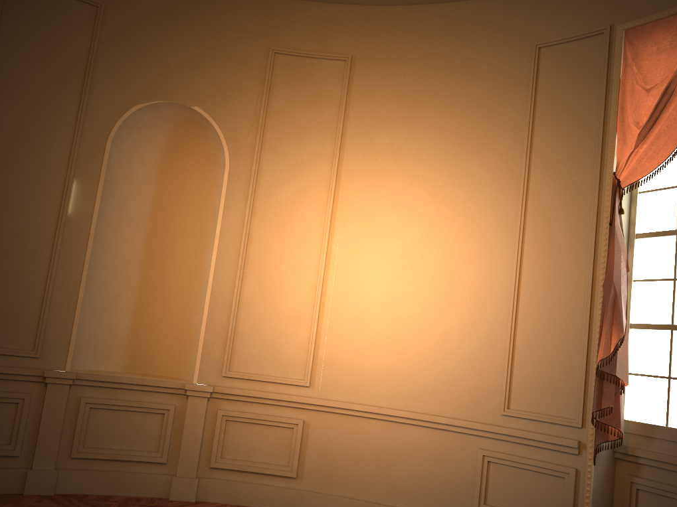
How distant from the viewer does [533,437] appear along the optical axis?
3877mm

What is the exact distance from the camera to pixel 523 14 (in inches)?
183

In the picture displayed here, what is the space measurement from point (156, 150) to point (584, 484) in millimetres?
4284

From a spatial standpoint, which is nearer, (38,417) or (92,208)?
(38,417)

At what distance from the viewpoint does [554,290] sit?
4.05m

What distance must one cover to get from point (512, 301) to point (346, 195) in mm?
1619

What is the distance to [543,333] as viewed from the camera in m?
4.03

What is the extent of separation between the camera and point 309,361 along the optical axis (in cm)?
469

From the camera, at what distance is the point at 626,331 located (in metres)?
3.68

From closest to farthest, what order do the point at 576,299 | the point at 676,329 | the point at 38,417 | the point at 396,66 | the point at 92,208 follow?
the point at 676,329 < the point at 576,299 < the point at 38,417 < the point at 92,208 < the point at 396,66

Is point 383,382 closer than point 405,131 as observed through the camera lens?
Yes

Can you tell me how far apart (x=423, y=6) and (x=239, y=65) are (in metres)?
1.64

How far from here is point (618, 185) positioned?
12.7 ft

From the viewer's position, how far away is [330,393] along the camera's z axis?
15.2 feet

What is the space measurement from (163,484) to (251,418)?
32.4 inches

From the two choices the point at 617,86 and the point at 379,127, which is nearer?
the point at 617,86

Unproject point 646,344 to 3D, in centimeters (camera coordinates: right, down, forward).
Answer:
(202, 60, 376)

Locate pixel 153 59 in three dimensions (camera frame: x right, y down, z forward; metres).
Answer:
(-1.51, -1.59, 4.98)

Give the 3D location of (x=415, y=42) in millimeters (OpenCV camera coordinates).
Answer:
(651, -1779, 5026)

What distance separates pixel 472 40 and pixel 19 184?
3666 millimetres

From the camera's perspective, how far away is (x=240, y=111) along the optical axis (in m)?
5.08

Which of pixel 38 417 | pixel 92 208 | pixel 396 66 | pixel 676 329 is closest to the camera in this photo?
pixel 676 329

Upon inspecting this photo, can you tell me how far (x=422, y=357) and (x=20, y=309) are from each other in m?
3.00
